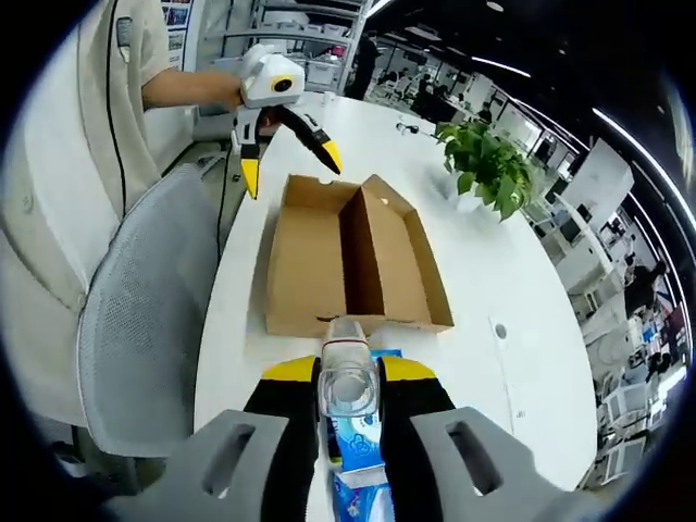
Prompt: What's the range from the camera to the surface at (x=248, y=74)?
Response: 19.2 centimeters

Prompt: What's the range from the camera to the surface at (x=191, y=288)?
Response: 32.3 centimeters

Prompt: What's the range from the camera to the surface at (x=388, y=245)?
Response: 40.7 centimeters

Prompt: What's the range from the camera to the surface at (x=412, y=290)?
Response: 39.3 centimeters

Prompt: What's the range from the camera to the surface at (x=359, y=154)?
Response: 75.7 centimeters

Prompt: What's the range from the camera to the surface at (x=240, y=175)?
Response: 169.1 centimeters

